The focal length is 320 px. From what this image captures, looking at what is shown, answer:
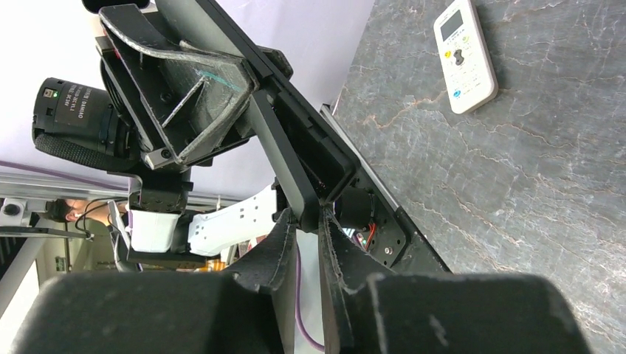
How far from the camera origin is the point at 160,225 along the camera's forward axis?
0.426m

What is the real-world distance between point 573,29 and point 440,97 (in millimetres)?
143

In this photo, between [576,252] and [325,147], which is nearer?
[325,147]

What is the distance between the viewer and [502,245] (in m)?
0.294

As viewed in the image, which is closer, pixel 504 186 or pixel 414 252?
pixel 504 186

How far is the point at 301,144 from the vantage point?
0.140m

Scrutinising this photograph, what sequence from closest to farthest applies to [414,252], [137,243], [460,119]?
1. [460,119]
2. [414,252]
3. [137,243]

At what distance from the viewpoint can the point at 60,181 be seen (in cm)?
64.8

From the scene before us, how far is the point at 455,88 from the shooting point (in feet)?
1.120

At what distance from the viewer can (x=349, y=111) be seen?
0.602 metres

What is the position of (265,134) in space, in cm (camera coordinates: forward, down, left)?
(13.8, -1.9, 2.0)

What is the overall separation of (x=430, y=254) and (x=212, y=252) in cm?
32.6

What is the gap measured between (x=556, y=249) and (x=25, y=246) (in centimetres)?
555.8

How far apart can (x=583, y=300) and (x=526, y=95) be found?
17.6cm

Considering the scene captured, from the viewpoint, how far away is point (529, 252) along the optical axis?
0.892 feet

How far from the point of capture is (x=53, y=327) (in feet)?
0.102

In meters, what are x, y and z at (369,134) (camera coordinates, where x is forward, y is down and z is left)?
(0.530, -0.071, -0.095)
